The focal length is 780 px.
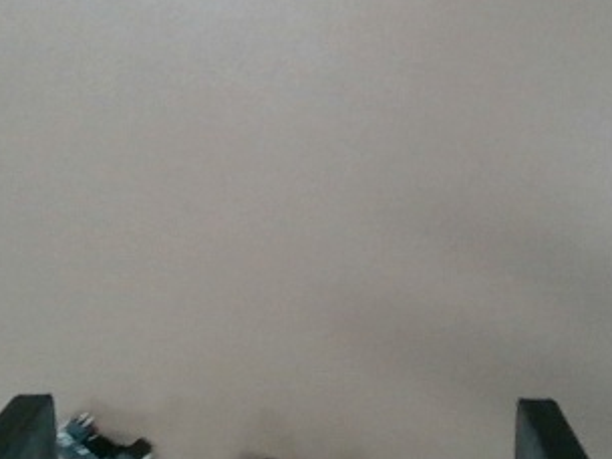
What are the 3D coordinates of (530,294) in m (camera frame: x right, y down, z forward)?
(0.159, 0.046, 0.553)

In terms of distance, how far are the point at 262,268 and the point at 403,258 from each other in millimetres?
101

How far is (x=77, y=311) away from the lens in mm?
584

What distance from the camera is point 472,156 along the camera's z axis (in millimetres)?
539

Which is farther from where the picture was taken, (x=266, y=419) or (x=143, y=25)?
(x=266, y=419)

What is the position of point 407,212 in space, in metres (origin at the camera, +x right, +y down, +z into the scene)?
(0.072, -0.012, 0.550)

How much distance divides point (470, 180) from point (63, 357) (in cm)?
32.3

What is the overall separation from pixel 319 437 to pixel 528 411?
45.6 centimetres

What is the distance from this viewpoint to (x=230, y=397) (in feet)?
1.922

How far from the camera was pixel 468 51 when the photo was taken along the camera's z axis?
1.729ft

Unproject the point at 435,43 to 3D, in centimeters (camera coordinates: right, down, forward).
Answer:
(9.0, -12.9, 52.8)

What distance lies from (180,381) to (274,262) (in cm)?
11.3

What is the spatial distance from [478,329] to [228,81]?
0.249m

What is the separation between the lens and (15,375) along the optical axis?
59.7cm

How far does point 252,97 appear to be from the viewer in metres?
0.545

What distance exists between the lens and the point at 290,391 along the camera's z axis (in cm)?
58.1

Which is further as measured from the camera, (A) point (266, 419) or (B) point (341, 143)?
(A) point (266, 419)

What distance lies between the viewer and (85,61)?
1.806 ft

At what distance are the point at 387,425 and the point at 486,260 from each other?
14.0cm

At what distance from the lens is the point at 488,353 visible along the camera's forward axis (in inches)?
22.17
